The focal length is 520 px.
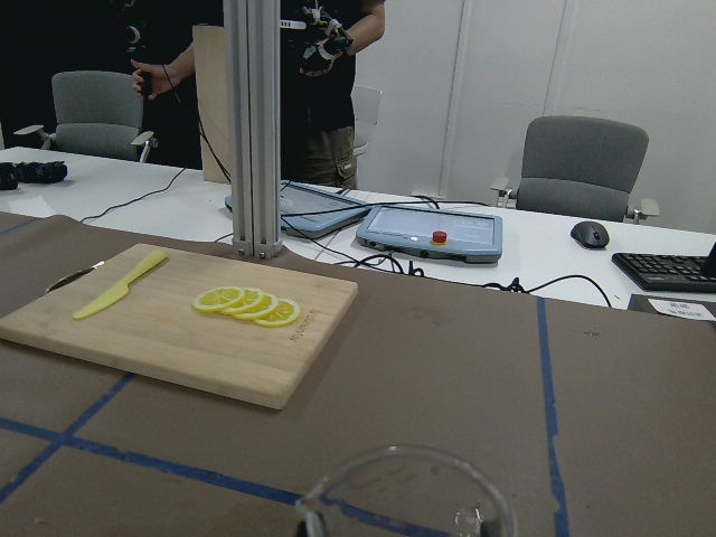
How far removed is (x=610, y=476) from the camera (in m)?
0.42

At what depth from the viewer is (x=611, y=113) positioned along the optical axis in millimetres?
2305

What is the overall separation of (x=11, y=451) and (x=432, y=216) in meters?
0.92

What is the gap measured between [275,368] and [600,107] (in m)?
2.30

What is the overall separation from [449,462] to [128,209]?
1.03m

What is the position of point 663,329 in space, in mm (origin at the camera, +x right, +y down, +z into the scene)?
(373, 77, 633)

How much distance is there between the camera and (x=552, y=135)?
6.656 ft

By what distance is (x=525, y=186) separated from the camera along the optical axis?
2.07 metres

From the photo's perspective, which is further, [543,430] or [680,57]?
[680,57]

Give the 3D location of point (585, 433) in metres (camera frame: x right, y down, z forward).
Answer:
(0.202, 0.149, 0.462)

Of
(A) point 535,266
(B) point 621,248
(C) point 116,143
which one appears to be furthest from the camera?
(C) point 116,143

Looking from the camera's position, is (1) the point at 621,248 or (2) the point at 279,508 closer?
(2) the point at 279,508

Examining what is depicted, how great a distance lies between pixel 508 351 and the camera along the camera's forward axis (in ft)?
1.87

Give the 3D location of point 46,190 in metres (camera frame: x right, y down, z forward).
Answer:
(-0.782, -0.190, 1.291)

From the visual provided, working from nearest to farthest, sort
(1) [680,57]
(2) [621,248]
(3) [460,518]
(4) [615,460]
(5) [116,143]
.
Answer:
(3) [460,518]
(4) [615,460]
(2) [621,248]
(1) [680,57]
(5) [116,143]

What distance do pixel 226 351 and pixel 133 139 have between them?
2.38 meters

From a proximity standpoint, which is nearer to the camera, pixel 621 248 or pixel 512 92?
pixel 621 248

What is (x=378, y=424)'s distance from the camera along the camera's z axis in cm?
45.9

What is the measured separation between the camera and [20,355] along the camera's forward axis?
51.9 cm

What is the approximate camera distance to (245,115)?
65.8 cm

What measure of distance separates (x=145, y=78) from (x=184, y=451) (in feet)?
4.67

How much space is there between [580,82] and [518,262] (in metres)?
1.62

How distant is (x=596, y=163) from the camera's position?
2001mm
